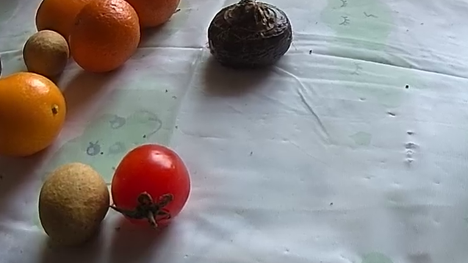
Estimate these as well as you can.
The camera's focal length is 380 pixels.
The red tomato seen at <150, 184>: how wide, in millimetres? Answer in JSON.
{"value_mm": 26}
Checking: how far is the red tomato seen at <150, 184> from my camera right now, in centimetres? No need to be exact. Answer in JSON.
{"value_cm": 11}
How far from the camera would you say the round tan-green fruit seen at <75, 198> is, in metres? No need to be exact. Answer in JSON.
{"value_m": 0.11}
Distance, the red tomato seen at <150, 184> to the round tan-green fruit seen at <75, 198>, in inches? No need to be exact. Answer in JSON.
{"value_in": 1}
